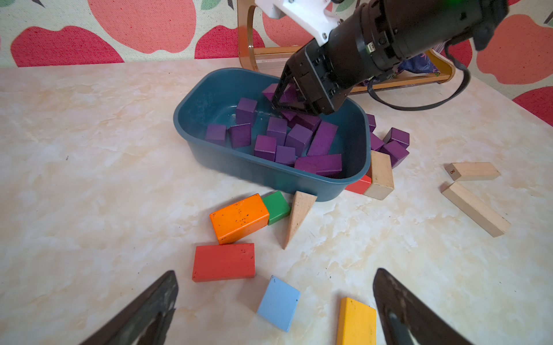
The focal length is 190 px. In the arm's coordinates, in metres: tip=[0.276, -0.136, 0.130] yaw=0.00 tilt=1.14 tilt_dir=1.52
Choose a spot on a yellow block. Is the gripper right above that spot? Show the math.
Yellow block: at (355, 322)
Where the gripper would land: (262, 300)
Offset right in the picture: about 0.087 m
Offset up in the picture: about -0.014 m
Picture right, in the arm's axes = (cos(yaw), sin(yaw)) = (cos(0.00), sin(0.00)) = (1.000, 0.000)
Picture up, in the arm's axes = (-sin(yaw), cos(yaw)) = (0.000, 1.000)
Move = offset right * picture right + offset up * picture up = 0.087 * (1.000, 0.000) + (-0.014) * (0.000, 1.000) = (0.087, -0.014) m
New position = tip + move = (0.276, -0.136) + (0.087, -0.014) = (0.363, -0.150) m
Distance to move = sqrt(0.087^2 + (-0.014)^2) = 0.088 m
Lined up (within 0.02 m)? 0.088 >= 0.02, so no
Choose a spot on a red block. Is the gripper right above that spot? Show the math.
Red block: at (222, 262)
Where the gripper would land: (262, 300)
Offset right in the picture: about -0.039 m
Offset up in the picture: about 0.031 m
Picture right, in the arm's axes = (cos(yaw), sin(yaw)) = (cos(0.00), sin(0.00)) = (1.000, 0.000)
Picture up, in the arm's axes = (-sin(yaw), cos(yaw)) = (0.000, 1.000)
Move = offset right * picture right + offset up * picture up = -0.039 * (1.000, 0.000) + 0.031 * (0.000, 1.000) = (-0.039, 0.031) m
New position = tip + move = (0.276, -0.136) + (-0.039, 0.031) = (0.237, -0.105) m
Distance to move = sqrt((-0.039)^2 + 0.031^2) = 0.050 m
Lined up (within 0.02 m)? 0.050 >= 0.02, so no
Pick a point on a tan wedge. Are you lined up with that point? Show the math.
Tan wedge: at (296, 214)
Where the gripper would land: (262, 300)
Offset right in the picture: about 0.036 m
Offset up in the picture: about 0.076 m
Picture right, in the arm's axes = (cos(yaw), sin(yaw)) = (cos(0.00), sin(0.00)) = (1.000, 0.000)
Picture up, in the arm's axes = (-sin(yaw), cos(yaw)) = (0.000, 1.000)
Move = offset right * picture right + offset up * picture up = 0.036 * (1.000, 0.000) + 0.076 * (0.000, 1.000) = (0.036, 0.076) m
New position = tip + move = (0.276, -0.136) + (0.036, 0.076) = (0.312, -0.060) m
Distance to move = sqrt(0.036^2 + 0.076^2) = 0.084 m
Lined up (within 0.02 m)? 0.084 >= 0.02, so no
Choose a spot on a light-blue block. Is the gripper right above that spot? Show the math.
Light-blue block: at (278, 303)
Where the gripper would land: (262, 300)
Offset right in the picture: about 0.014 m
Offset up in the picture: about -0.002 m
Picture right, in the arm's axes = (cos(yaw), sin(yaw)) = (cos(0.00), sin(0.00)) = (1.000, 0.000)
Picture up, in the arm's axes = (-sin(yaw), cos(yaw)) = (0.000, 1.000)
Move = offset right * picture right + offset up * picture up = 0.014 * (1.000, 0.000) + (-0.002) * (0.000, 1.000) = (0.014, -0.002) m
New position = tip + move = (0.276, -0.136) + (0.014, -0.002) = (0.290, -0.138) m
Distance to move = sqrt(0.014^2 + (-0.002)^2) = 0.014 m
Lined up (within 0.02 m)? 0.014 < 0.02, so yes
